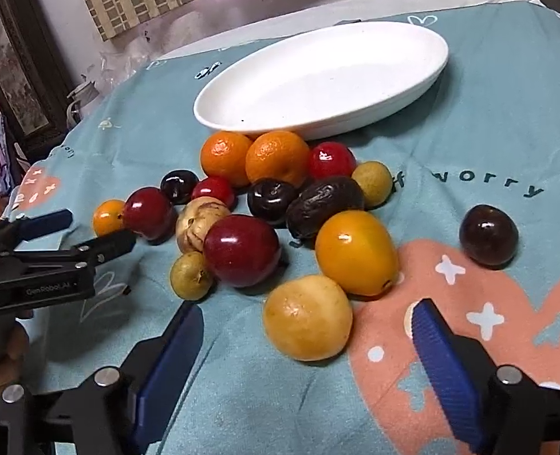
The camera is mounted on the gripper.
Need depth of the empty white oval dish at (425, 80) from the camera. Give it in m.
Depth: 0.229 meters.
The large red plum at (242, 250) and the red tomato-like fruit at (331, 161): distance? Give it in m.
0.082 meters or so.
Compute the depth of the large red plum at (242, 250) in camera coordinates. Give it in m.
Roughly 0.178 meters from the viewpoint.
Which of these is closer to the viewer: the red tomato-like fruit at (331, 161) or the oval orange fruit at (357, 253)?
the oval orange fruit
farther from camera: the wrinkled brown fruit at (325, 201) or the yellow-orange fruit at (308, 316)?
The wrinkled brown fruit, by depth.
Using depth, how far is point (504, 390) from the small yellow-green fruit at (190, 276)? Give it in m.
0.169 meters
